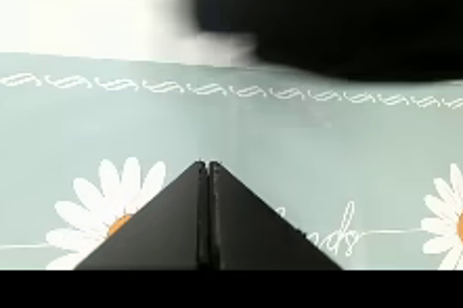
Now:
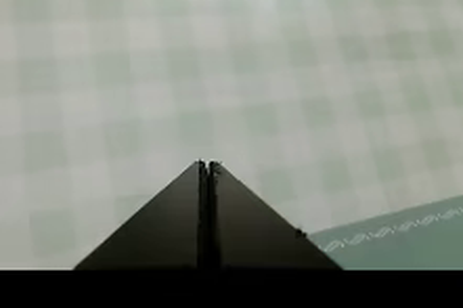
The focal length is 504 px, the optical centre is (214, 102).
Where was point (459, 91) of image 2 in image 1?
out of view
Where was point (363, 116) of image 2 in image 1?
out of view
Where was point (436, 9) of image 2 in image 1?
out of view
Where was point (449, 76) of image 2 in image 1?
out of view
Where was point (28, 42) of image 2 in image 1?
out of view
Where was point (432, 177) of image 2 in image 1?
out of view
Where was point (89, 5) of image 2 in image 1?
out of view
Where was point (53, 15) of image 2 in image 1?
out of view
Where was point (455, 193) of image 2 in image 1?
out of view
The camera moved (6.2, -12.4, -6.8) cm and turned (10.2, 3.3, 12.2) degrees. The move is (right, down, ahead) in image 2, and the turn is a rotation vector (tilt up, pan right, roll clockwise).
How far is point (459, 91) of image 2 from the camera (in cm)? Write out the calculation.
Match in image 1: out of view, so can't triangulate
Estimated depth: about 67.3 cm
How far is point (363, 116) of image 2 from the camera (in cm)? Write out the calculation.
Match in image 1: out of view, so can't triangulate
Estimated depth: about 60.9 cm
